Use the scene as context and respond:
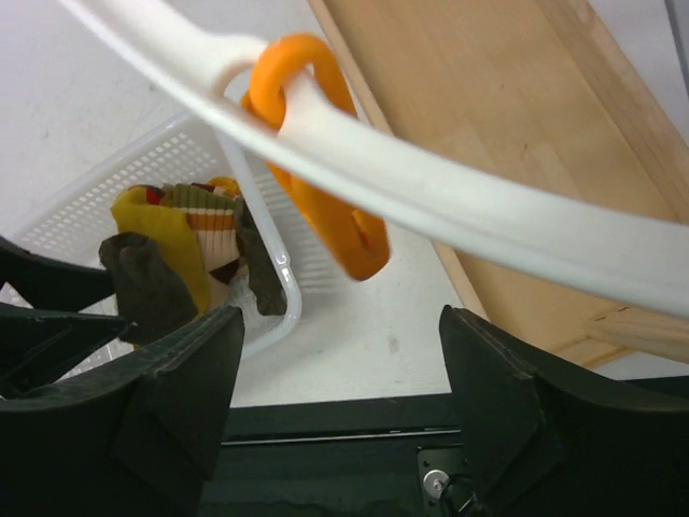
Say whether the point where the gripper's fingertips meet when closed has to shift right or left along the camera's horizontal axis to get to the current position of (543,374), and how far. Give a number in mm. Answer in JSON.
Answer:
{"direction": "right", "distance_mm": 42}

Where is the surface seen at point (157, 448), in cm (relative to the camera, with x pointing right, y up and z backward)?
(-3.8, -3.9, -8.5)

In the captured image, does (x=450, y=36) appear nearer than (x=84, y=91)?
Yes

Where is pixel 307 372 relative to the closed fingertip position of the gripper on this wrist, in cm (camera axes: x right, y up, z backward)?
(-3.8, -11.6, -34.7)

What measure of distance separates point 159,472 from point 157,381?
1.9cm

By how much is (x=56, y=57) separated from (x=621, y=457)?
2.740 ft

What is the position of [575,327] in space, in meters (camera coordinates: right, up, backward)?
(0.234, -0.071, -0.423)

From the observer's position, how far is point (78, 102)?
629mm

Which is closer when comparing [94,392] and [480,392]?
[94,392]

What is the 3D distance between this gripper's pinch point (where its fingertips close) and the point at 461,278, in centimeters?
28.7

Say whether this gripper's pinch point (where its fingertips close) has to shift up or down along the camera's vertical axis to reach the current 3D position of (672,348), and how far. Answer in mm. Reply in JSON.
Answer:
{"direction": "down", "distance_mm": 35}

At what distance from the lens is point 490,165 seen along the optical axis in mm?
461

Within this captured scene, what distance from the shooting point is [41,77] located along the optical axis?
25.73 inches

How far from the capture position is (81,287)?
37.1 cm

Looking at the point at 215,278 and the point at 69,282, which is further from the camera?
the point at 215,278

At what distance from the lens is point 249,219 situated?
0.46m

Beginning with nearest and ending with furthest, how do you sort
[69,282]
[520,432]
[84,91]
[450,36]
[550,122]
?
[520,432]
[69,282]
[550,122]
[450,36]
[84,91]

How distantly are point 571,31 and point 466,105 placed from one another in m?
0.12

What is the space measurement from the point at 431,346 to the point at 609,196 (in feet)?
0.79

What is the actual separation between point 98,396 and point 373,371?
42.9cm

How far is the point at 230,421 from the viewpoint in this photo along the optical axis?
51.7cm

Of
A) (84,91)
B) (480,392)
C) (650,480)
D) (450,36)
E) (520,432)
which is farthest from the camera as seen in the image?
(84,91)

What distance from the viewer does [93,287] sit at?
1.233ft

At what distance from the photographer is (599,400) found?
0.212ft

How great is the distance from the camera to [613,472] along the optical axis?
0.06 m

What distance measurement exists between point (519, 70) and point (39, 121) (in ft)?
2.25

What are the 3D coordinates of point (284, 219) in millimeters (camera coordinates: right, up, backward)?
(-71, 47, -522)
